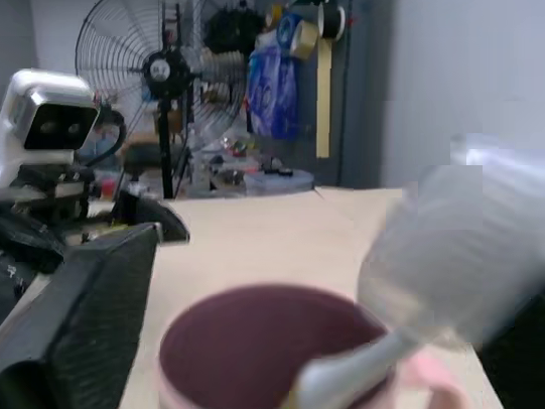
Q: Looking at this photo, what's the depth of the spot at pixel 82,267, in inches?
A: 2.8
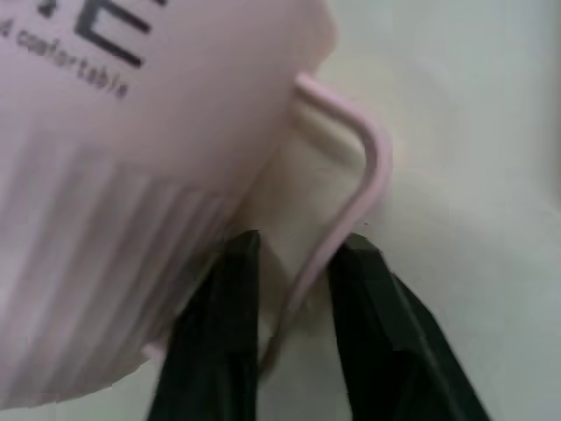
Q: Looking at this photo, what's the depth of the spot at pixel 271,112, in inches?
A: 2.7
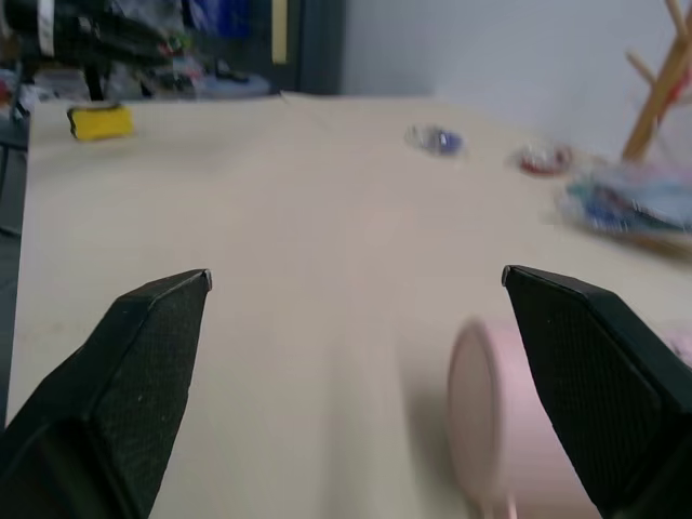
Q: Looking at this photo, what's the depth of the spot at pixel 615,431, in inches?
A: 2.5
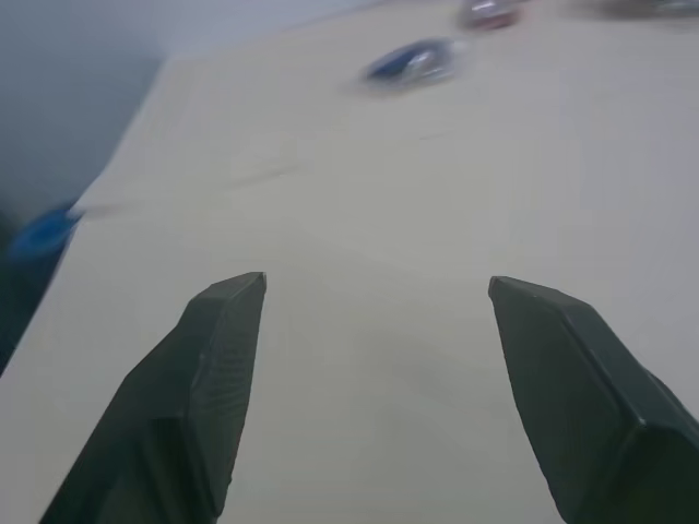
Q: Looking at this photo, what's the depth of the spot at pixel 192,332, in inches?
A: 2.7
